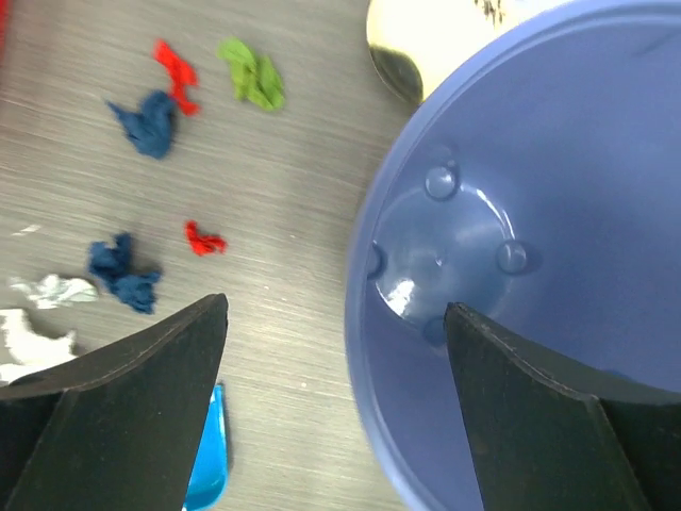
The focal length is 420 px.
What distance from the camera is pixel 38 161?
15.52 inches

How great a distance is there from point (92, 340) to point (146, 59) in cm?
28.0

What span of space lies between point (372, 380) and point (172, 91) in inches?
14.11

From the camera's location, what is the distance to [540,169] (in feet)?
1.168

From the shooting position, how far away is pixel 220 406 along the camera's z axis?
0.419 m

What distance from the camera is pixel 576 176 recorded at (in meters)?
0.328

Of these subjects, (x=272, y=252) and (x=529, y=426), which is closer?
(x=529, y=426)

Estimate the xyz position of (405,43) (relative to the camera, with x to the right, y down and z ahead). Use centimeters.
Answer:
(6.3, -21.0, 41.0)

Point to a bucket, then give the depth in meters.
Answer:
(532, 266), 0.437 meters

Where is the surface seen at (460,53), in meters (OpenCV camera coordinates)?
(0.119, -0.203, 0.416)

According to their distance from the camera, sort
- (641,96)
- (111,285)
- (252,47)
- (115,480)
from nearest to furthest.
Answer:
(115,480)
(641,96)
(111,285)
(252,47)

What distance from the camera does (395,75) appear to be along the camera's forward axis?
1.355 ft

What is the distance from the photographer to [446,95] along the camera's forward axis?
156 millimetres

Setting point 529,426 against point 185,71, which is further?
point 185,71

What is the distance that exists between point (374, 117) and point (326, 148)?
58 millimetres

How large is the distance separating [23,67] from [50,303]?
0.732 feet

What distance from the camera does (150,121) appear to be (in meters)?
0.379

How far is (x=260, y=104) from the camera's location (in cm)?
40.0
